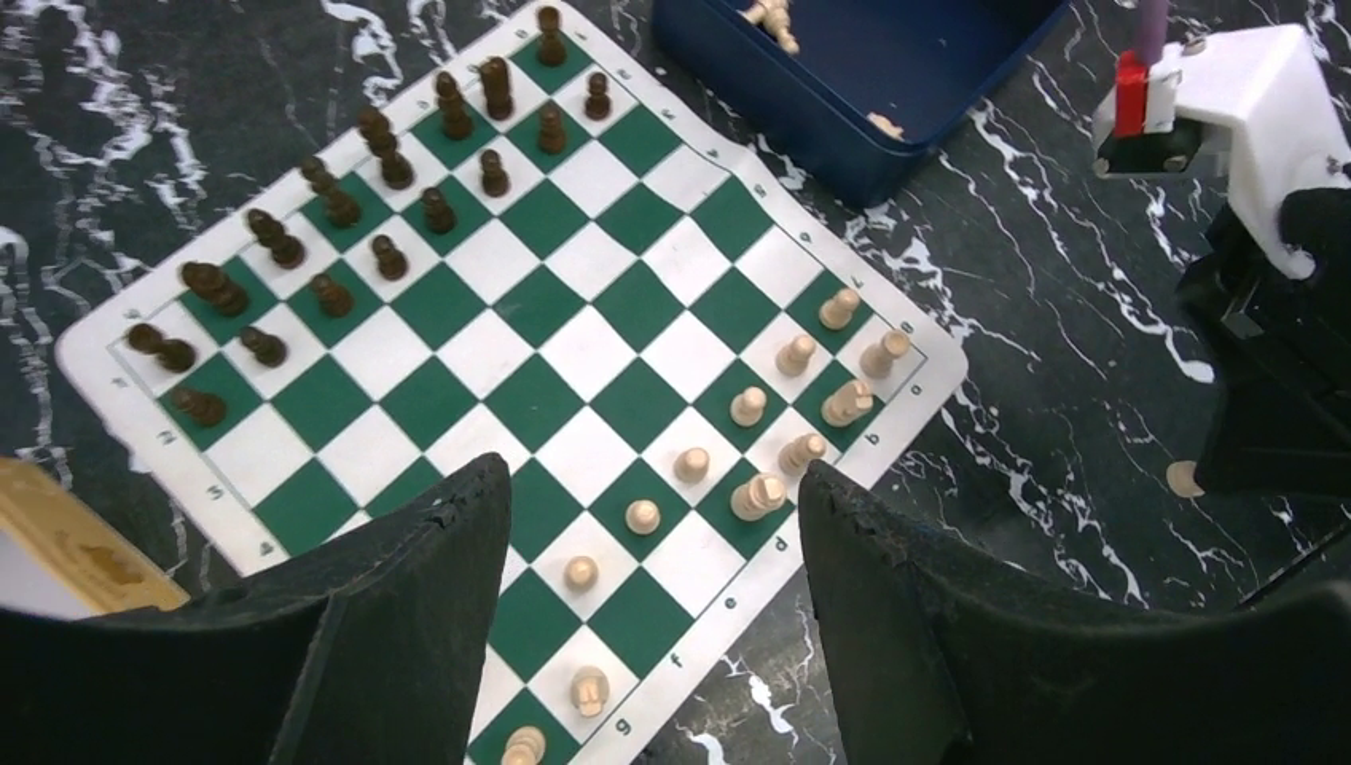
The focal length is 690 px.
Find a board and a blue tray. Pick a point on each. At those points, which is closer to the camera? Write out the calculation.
Board: pixel (579, 322), depth: about 35.8 cm
Blue tray: pixel (902, 59), depth: about 42.6 cm
Depths: 35.8 < 42.6
Answer: board
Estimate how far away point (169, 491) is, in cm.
31.7
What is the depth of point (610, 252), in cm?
37.1
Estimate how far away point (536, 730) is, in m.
0.301
